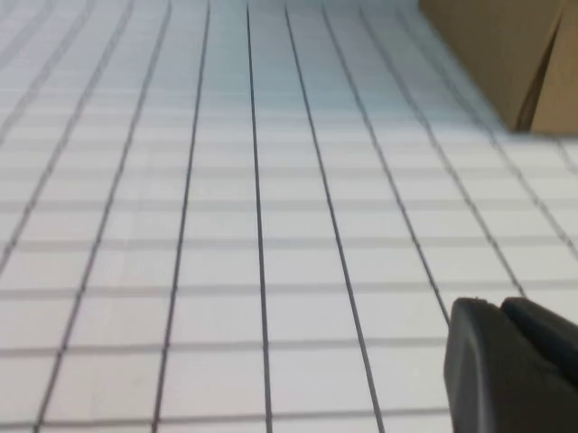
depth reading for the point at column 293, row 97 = 47.3 cm.
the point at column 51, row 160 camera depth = 37.7 cm.
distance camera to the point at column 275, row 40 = 57.0 cm.
